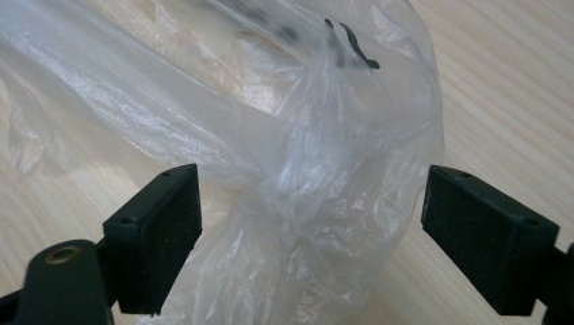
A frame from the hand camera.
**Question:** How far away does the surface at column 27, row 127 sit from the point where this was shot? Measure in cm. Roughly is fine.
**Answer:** 18 centimetres

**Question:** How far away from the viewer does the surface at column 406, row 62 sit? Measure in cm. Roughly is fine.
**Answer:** 18 centimetres

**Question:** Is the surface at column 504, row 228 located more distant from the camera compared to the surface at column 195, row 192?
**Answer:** No

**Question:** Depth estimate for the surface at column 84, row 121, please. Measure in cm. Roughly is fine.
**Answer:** 18 centimetres

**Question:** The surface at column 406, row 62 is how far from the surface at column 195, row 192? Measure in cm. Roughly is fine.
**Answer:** 15 centimetres

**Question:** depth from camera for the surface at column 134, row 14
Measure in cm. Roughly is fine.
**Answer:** 20 centimetres

